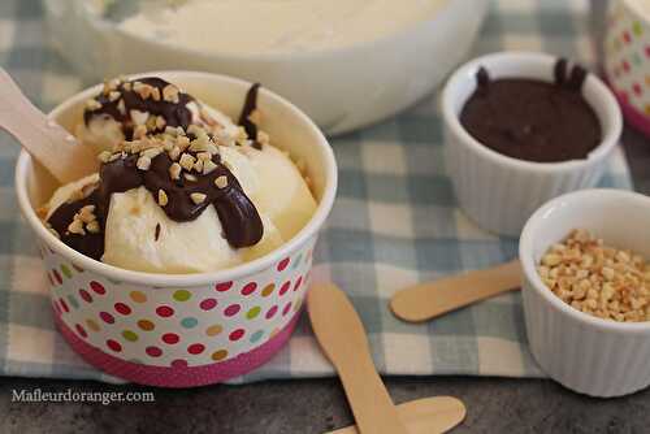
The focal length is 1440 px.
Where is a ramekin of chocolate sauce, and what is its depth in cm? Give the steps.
Pixel: (524, 134)
Opposite edges: (455, 191), (597, 77)
Span in pixels = √((597 − 455)² + (191 − 77)²) = 182 px
True span ≈ 6.5 cm
Depth = focal length × true span ÷ span in pixels = 1440 × 6.5 ÷ 182 = 51.4 cm
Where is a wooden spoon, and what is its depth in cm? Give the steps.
Pixel: (454, 293)
Opposite edges: (391, 309), (520, 273)
Span in pixels = √((520 − 391)² + (309 − 273)²) = 134 px
True span ≈ 4.5 cm
Depth = focal length × true span ÷ span in pixels = 1440 × 4.5 ÷ 134 = 48.4 cm
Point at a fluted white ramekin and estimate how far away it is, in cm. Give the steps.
Pixel: (507, 176)
Opposite edges: (463, 209), (589, 74)
Span in pixels = √((589 − 463)² + (209 − 74)²) = 185 px
True span ≈ 6.5 cm
Depth = focal length × true span ÷ span in pixels = 1440 × 6.5 ÷ 185 = 50.6 cm
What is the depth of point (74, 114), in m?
0.471
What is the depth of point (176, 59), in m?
0.497
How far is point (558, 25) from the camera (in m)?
0.606
